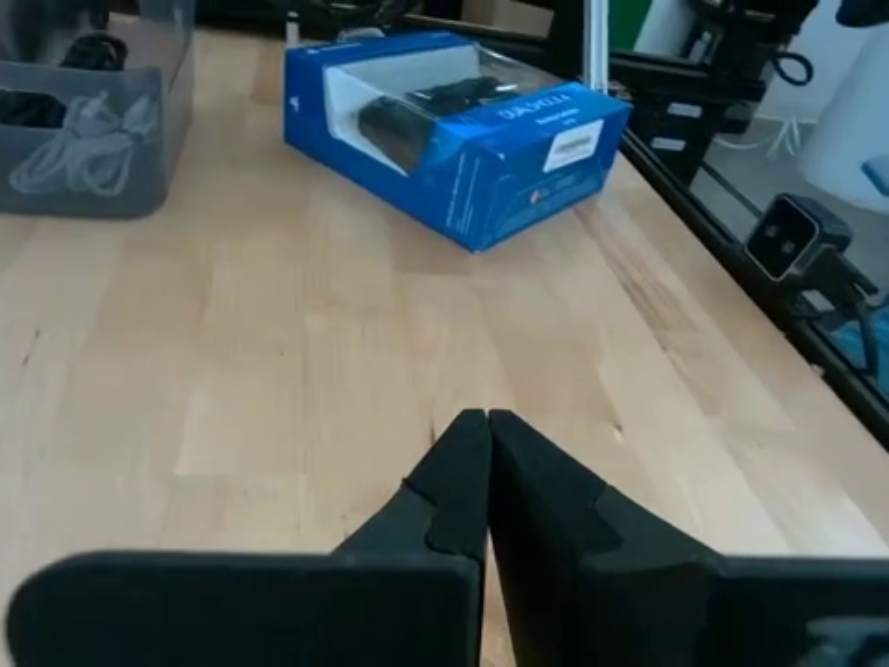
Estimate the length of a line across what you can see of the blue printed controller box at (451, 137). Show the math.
Physical size ≈ 24.2 cm
Endpoints: (286, 71), (594, 194)
Size in pixels = sqrt((594 - 286)^2 + (194 - 71)^2) = 332 px
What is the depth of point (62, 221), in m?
0.32
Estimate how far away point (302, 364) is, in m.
0.27
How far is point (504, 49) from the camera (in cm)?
72.2
